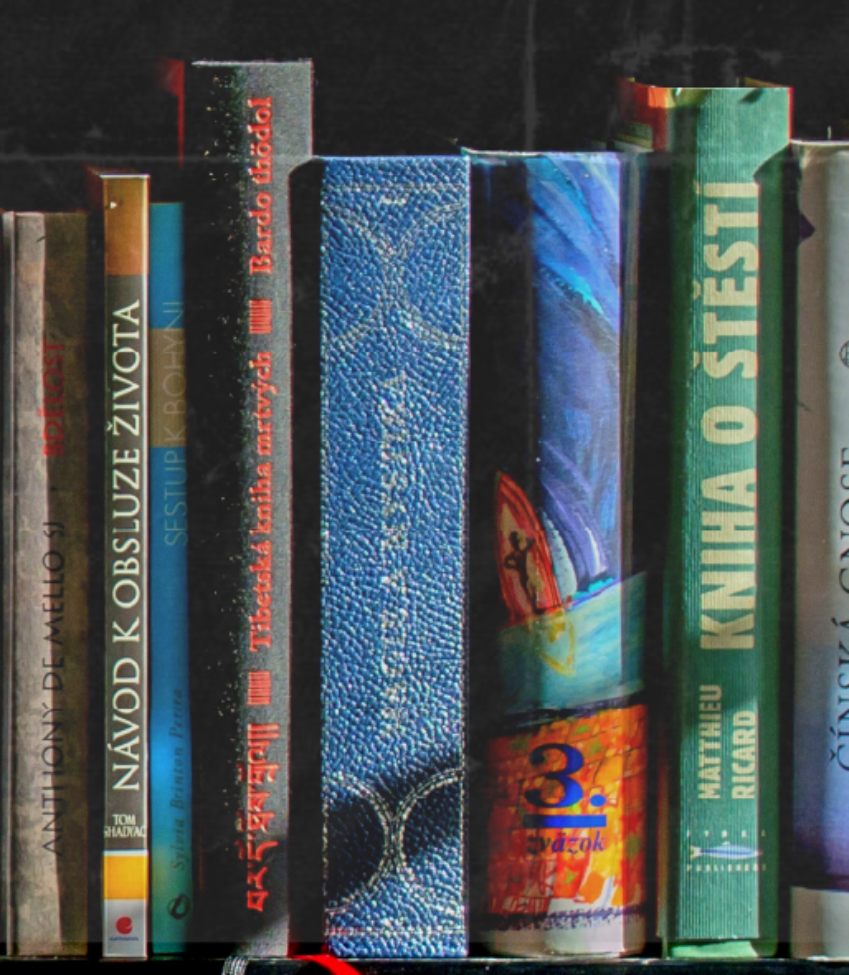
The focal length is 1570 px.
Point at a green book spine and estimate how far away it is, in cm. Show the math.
Location: (725, 516)
Edge pixels: (719, 952), (725, 93)
Size in pixels = sqrt((725 - 719)**2 + (952 - 93)**2) = 859 px
Actual size ~ 22.0 cm
Depth = focal length * actual size / size in pixels = 1570 * 22.0 / 859 = 40.2 cm
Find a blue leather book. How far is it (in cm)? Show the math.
Location: (393, 554)
Edge pixels: (393, 157), (393, 951)
Size in pixels = 951 - 157 = 794 px
Actual size ~ 20.3 cm
Depth = focal length * actual size / size in pixels = 1570 * 20.3 / 794 = 40.1 cm
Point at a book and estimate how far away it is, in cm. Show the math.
Location: (240, 491)
Edge pixels: (240, 61), (240, 947)
Size in pixels = 947 - 61 = 886 px
Actual size ~ 22.7 cm
Depth = focal length * actual size / size in pixels = 1570 * 22.7 / 886 = 40.2 cm
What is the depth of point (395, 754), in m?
0.406
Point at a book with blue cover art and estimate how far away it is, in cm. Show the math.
Location: (557, 556)
Edge pixels: (550, 159), (570, 952)
Size in pixels = sqrt((570 - 550)**2 + (952 - 159)**2) = 793 px
Actual size ~ 20.4 cm
Depth = focal length * actual size / size in pixels = 1570 * 20.4 / 793 = 40.4 cm
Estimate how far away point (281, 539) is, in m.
0.403
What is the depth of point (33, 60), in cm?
41.4
